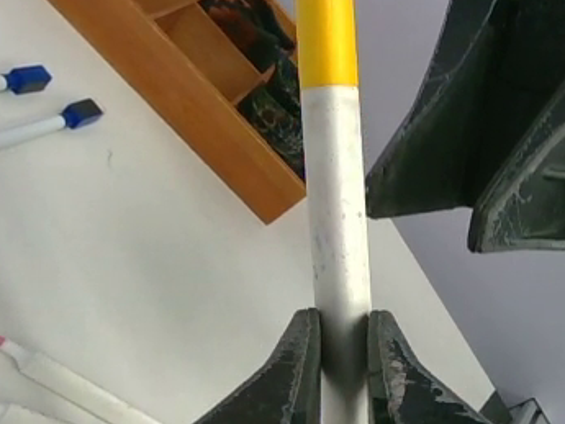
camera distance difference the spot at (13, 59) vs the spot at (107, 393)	4.2 in.
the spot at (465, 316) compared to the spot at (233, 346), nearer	The spot at (233, 346).
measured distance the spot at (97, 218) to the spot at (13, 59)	4.7 in.
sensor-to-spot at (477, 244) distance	6.7 in.
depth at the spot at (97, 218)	15.7 in.
